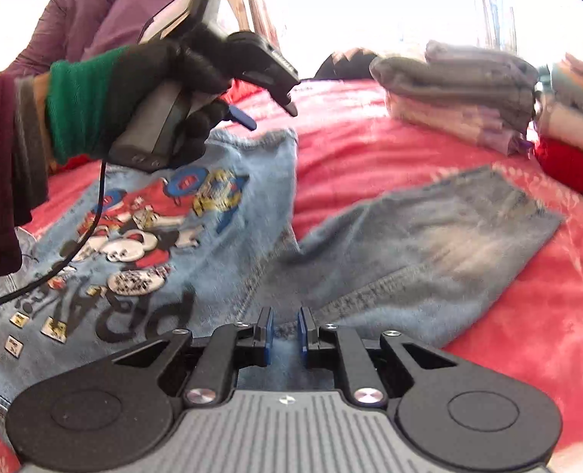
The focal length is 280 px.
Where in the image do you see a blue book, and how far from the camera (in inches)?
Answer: I can't tell, because I don't see any blue book.
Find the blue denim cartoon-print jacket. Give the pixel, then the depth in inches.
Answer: (182, 232), 10 inches
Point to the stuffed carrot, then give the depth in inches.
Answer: I don't see any stuffed carrot in this image.
